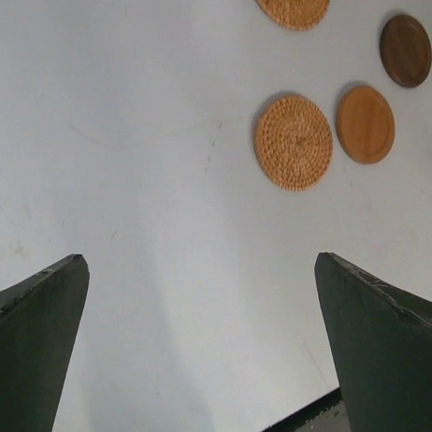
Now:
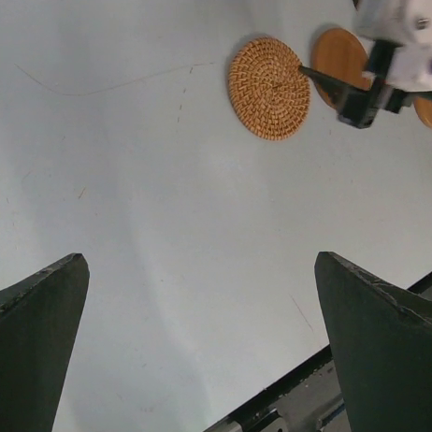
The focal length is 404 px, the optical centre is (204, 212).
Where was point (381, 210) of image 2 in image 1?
[399, 260]
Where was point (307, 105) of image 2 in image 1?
[329, 158]
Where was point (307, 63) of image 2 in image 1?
[331, 119]
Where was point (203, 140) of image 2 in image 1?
[227, 190]
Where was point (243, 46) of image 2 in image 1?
[271, 103]
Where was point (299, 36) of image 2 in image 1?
[325, 94]
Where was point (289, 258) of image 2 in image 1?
[302, 302]
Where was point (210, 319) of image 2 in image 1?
[222, 355]
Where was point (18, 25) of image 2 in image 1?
[71, 87]
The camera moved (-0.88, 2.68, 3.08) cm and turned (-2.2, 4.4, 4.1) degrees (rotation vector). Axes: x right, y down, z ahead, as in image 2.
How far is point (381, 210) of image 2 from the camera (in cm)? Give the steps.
Match in image 1: (399, 260)
Lens distortion: small
With the camera's turn undone = (399, 260) rotated by (2.2, -4.4, -4.1) degrees = (364, 231)
Shift in y = 231 − 210 = 21 px
Pixels from centre = 231 − 212 = 19 px
Depth = (focal length × move down − pixels from centre × move ahead) / shift = (404 × 2.68 − 19 × 3.08) / 21 = (1082.72 − 58.52) / 21 = 1024.2 / 21 = 48.8 cm
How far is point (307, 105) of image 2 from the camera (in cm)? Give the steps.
Match in image 1: (329, 158)
Lens distortion: small
With the camera's turn undone = (329, 158) rotated by (2.2, -4.4, -4.1) degrees = (292, 136)
Shift in y = 136 − 105 = 31 px
Pixels from centre = 136 − 212 = -76 px
Depth = (focal length × move down − pixels from centre × move ahead) / shift = (404 × 2.68 − (-76) × 3.08) / 31 = (1082.72 − (-234.08)) / 31 = 1316.8 / 31 = 42.5 cm
